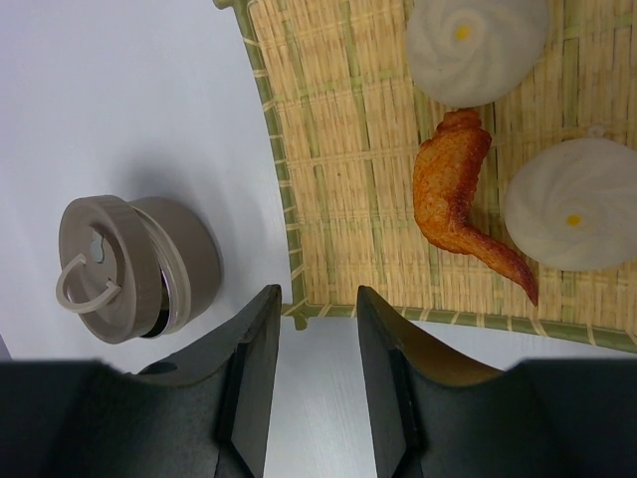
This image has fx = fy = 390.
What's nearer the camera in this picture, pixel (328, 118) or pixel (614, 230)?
Pixel (614, 230).
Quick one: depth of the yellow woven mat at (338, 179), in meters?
0.244m.
